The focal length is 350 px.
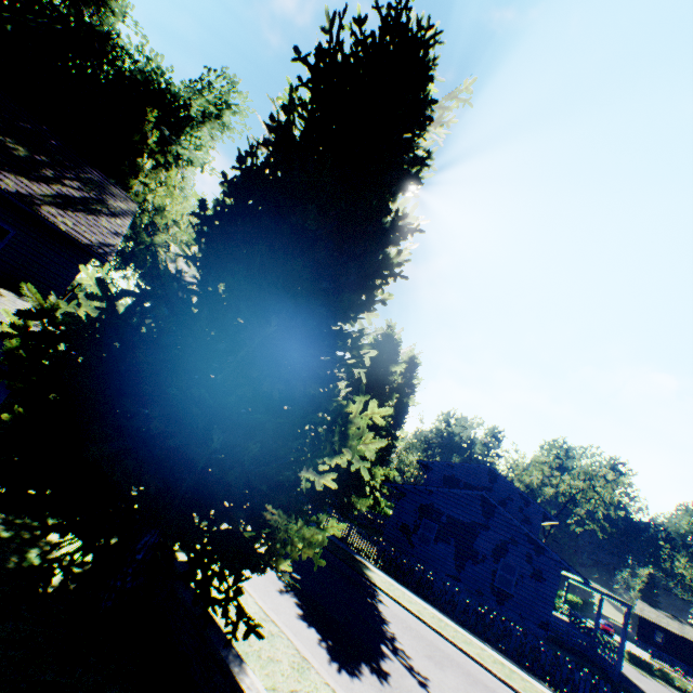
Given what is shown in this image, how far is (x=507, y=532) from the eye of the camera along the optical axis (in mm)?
21812

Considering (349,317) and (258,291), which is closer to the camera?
(258,291)

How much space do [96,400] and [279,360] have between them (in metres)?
2.93

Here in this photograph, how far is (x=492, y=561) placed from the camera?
21.4 meters

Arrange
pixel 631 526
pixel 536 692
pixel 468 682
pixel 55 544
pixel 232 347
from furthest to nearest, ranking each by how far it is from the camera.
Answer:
pixel 631 526 > pixel 536 692 > pixel 468 682 > pixel 232 347 > pixel 55 544

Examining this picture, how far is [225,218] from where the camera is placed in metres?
6.39

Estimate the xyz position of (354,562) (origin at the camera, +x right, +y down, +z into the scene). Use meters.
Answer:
(0.42, 11.16, 17.91)

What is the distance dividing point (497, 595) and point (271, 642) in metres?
18.9

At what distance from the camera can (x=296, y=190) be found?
7141 mm

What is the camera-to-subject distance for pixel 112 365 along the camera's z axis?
19.4 ft

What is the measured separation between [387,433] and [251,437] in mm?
45849

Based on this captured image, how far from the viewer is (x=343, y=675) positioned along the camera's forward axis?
25.4 ft

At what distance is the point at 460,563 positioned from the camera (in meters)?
21.8

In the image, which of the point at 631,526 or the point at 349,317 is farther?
the point at 631,526

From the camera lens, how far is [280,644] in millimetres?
7469

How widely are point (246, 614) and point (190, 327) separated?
4.92m

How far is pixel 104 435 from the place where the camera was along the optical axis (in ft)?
18.5

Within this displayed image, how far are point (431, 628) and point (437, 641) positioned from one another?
1140 millimetres

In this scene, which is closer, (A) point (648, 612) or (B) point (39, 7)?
(B) point (39, 7)

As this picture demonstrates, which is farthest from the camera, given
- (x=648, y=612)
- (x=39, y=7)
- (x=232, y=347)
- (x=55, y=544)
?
(x=648, y=612)

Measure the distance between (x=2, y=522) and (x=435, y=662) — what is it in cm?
1225

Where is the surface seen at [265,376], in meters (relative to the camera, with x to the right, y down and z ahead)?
(-1.47, 0.54, 6.31)

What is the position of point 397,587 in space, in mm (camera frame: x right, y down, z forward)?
(2556, 11972, 17219)
